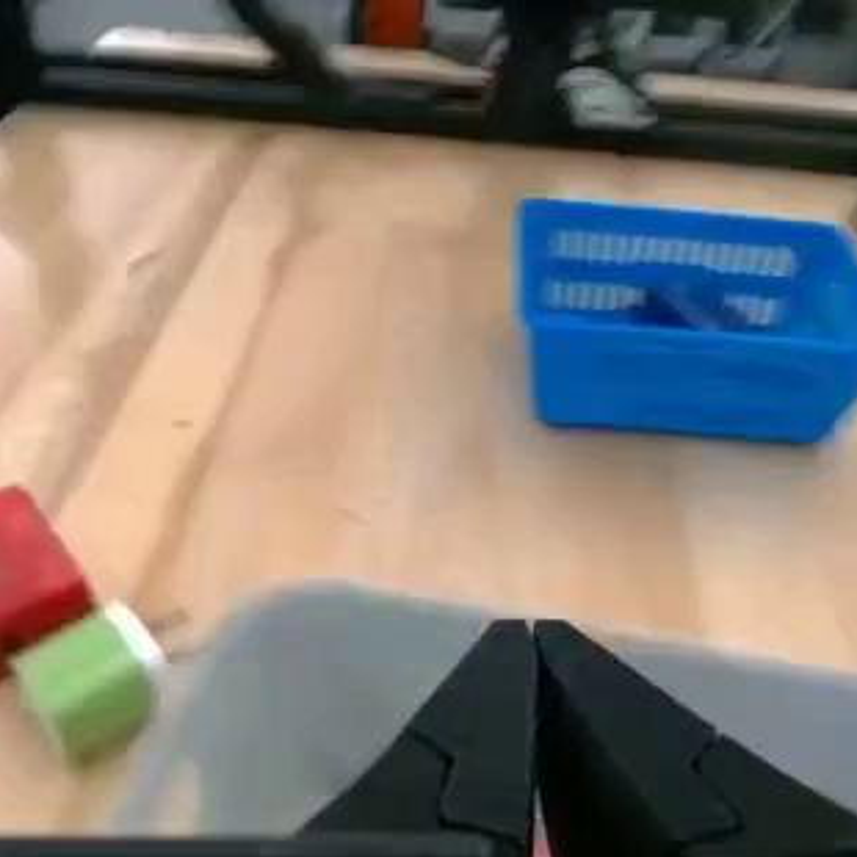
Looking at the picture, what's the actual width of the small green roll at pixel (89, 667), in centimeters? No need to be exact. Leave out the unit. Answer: 4
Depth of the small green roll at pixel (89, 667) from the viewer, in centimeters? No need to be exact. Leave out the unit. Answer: 24
